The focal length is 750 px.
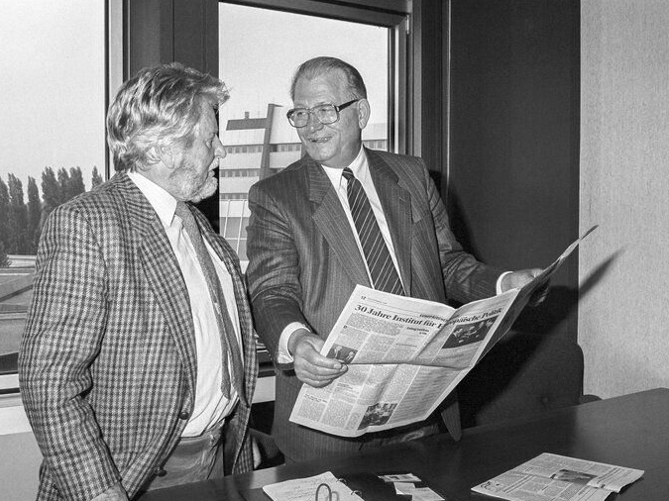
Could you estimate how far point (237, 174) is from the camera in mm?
3189

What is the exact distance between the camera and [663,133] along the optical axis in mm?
3136

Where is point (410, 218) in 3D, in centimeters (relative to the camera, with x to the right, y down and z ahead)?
(22, -9, 219)

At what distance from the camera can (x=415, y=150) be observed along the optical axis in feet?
11.9

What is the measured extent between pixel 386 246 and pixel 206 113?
63cm

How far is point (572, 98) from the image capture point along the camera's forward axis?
351 cm

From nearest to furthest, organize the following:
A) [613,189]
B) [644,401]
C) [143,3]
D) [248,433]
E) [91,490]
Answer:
[91,490] < [248,433] < [644,401] < [143,3] < [613,189]

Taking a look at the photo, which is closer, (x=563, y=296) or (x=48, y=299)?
(x=48, y=299)

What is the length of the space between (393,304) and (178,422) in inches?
22.5

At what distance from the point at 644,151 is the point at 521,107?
24.3 inches

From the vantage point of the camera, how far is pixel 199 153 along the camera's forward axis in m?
1.81

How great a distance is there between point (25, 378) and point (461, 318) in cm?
88

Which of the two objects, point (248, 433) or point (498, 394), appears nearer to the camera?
point (248, 433)

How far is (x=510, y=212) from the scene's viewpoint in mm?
3634

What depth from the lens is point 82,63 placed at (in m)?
2.81

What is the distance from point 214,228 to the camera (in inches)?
119

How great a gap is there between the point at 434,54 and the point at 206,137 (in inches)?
82.6

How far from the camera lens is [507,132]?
359 cm

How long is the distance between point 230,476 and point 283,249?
26.8 inches

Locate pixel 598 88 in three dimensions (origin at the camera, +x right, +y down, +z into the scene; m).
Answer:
(1.20, -0.74, 3.43)

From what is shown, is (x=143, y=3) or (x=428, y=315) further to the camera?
(x=143, y=3)

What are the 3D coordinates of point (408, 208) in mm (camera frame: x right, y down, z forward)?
(217, -123, 2201)

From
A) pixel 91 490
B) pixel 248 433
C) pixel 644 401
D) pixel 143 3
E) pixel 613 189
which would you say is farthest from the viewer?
pixel 613 189
